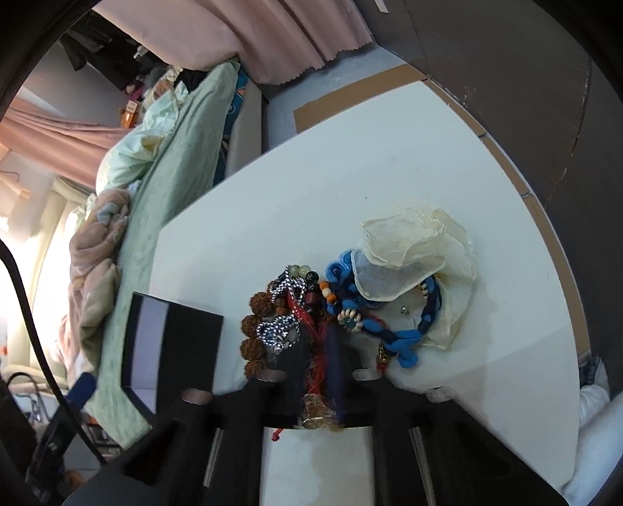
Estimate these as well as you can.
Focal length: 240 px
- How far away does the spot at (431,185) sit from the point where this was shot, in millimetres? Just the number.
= 144
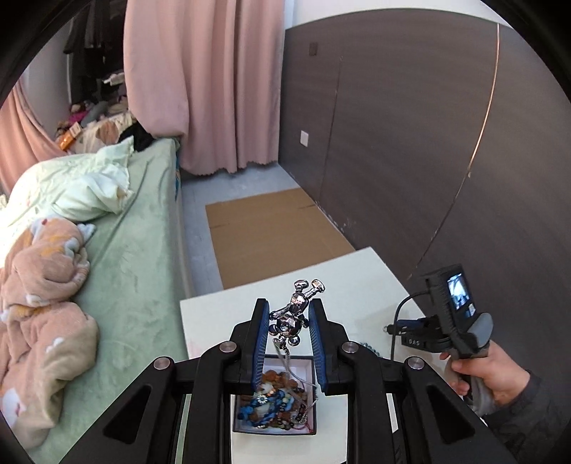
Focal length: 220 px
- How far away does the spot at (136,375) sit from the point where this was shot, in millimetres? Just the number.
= 261
